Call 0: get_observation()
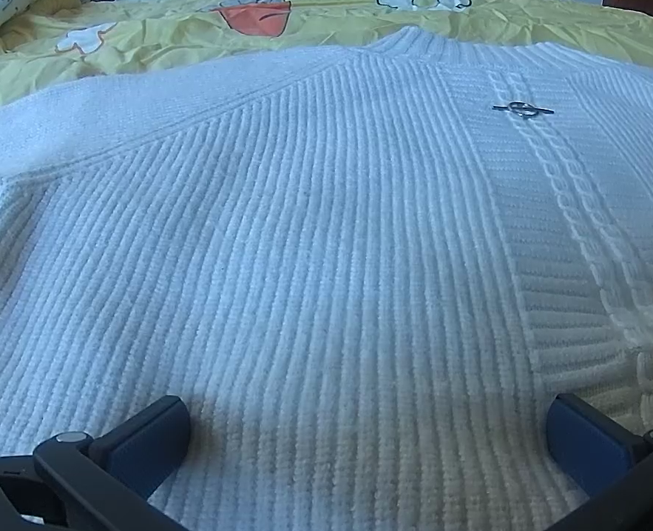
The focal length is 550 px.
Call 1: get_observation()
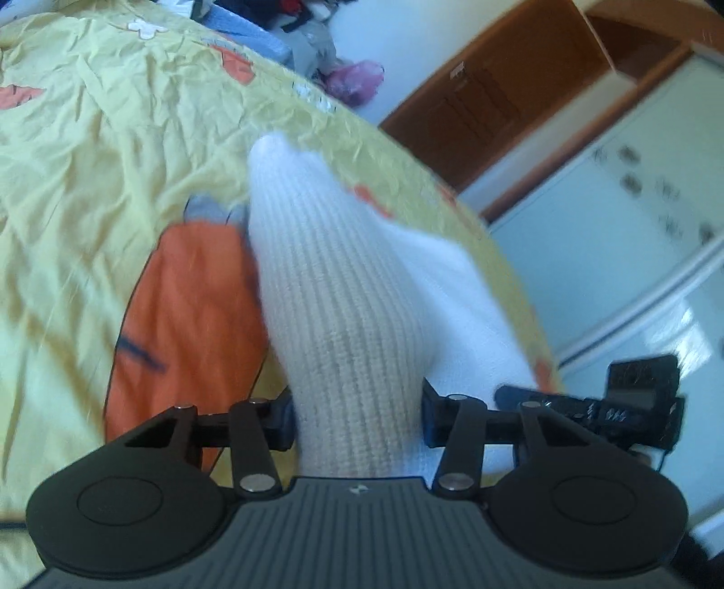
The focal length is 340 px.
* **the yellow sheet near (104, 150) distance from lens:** 16 cm
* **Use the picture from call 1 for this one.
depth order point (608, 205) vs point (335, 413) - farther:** point (608, 205)
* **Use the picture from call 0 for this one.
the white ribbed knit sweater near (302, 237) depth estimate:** 20 cm
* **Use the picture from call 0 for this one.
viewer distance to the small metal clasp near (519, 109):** 30 cm
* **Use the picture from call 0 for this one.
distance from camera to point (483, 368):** 15 cm
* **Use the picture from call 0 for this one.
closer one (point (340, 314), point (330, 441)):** point (330, 441)
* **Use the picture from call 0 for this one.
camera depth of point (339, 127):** 27 cm
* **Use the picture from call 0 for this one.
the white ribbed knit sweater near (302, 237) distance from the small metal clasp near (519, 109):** 17 cm
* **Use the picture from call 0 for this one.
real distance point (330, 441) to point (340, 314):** 4 cm
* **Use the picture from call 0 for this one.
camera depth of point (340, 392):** 14 cm
